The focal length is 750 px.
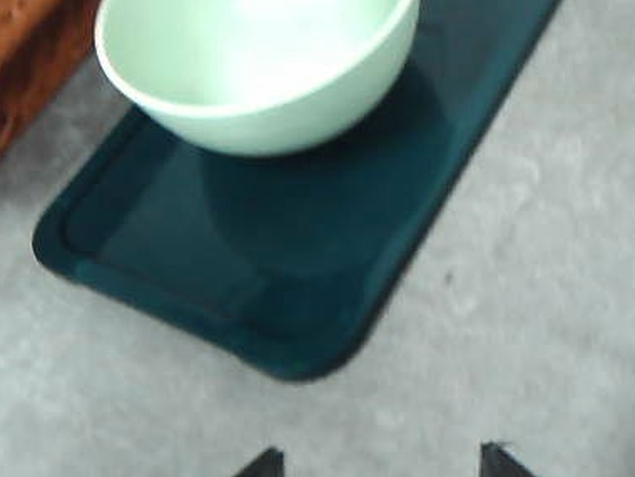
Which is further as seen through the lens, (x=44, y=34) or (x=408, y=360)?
(x=44, y=34)

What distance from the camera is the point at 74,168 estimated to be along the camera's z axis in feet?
1.221

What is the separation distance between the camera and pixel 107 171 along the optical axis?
0.360 m

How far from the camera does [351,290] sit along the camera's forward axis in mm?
288

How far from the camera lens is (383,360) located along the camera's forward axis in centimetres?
27.4

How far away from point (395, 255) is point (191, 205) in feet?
0.322

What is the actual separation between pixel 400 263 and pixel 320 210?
1.76 inches

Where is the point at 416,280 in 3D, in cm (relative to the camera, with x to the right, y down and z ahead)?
(3.8, 1.6, 28.8)

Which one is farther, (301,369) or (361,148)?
(361,148)

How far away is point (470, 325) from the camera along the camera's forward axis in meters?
0.272

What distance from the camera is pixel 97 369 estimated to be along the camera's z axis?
1.005ft

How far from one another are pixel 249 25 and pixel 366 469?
0.211 metres

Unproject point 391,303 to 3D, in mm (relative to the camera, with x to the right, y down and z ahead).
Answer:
(28, 25, 286)

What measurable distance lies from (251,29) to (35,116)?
122 millimetres

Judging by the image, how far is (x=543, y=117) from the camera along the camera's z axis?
31.3cm

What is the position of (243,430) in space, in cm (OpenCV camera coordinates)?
(-2.7, 7.0, 27.4)

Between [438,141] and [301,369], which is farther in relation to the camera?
[438,141]

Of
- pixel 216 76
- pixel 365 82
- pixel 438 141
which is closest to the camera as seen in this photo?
pixel 365 82

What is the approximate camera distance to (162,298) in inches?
12.10

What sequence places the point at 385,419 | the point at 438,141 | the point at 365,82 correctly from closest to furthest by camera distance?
1. the point at 385,419
2. the point at 365,82
3. the point at 438,141

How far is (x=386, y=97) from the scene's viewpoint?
33.8 centimetres

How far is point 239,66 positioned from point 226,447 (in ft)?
0.571

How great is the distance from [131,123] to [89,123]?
27 millimetres
